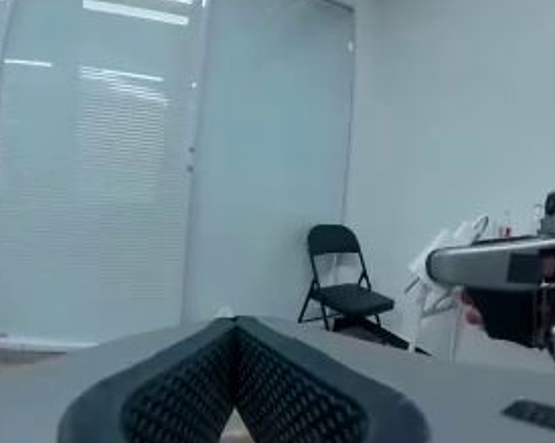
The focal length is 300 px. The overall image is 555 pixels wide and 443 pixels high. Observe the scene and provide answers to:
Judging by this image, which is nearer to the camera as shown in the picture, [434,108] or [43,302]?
[43,302]

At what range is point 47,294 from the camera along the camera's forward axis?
4.928ft

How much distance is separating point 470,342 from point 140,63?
2565 mm

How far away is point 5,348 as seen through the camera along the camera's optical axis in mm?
1397

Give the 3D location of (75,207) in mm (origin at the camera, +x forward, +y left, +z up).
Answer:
(1507, 1133, 49)

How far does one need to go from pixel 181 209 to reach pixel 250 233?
0.494 meters

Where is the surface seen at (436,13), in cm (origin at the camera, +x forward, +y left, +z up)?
(181.7, -121.7, 145.4)

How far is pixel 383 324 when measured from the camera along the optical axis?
234.3cm

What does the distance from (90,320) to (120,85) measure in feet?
4.714

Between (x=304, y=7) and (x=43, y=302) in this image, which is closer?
(x=43, y=302)

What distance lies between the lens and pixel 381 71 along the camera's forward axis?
7.598ft

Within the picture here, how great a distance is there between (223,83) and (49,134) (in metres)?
1.111

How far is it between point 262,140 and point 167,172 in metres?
0.670

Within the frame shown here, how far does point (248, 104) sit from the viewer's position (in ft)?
6.206

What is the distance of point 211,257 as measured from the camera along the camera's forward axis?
6.368ft

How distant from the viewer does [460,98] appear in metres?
1.772

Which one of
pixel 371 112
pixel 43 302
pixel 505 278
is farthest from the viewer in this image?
pixel 371 112

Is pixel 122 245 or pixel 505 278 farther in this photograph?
pixel 122 245

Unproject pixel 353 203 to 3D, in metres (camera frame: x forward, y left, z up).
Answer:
(2.403, -0.597, 0.135)

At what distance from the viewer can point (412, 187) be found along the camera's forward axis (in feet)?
6.997

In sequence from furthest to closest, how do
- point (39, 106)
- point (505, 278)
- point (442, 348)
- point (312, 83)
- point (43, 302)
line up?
point (312, 83)
point (442, 348)
point (43, 302)
point (39, 106)
point (505, 278)

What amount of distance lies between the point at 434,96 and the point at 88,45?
2.285 m

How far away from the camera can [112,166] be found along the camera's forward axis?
1.564 m
